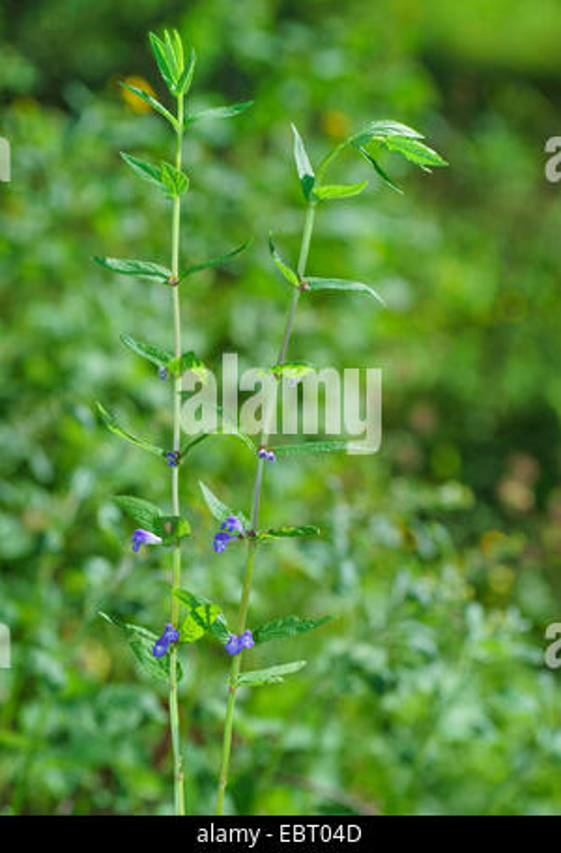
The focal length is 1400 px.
the green leaf seen at (144, 650) longest visible dimension: 2.0 in
the green leaf seen at (144, 650) depth value: 27.0 in
physical length of the green stem seen at (176, 506): 13.8 in
Euclidean the green stem seen at (176, 506)–the green leaf seen at (144, 650): 2.8 in
